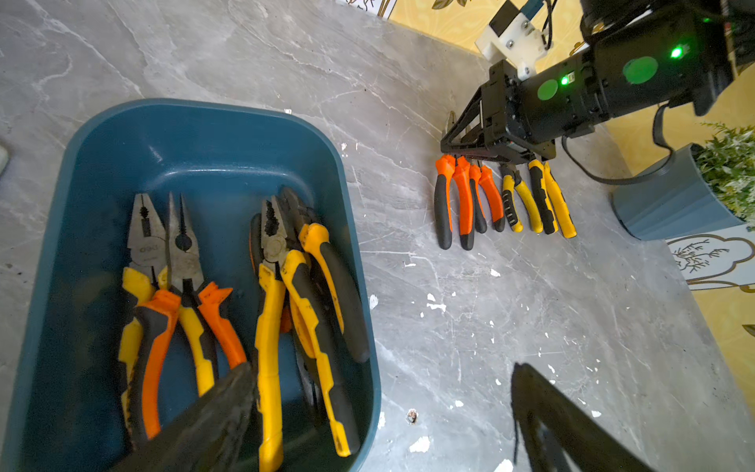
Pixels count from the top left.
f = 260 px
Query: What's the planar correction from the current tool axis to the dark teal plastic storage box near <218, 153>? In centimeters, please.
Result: 13.8 cm left, 4.0 cm up.
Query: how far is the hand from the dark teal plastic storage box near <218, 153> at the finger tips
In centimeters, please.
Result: Approximately 21.9 cm.
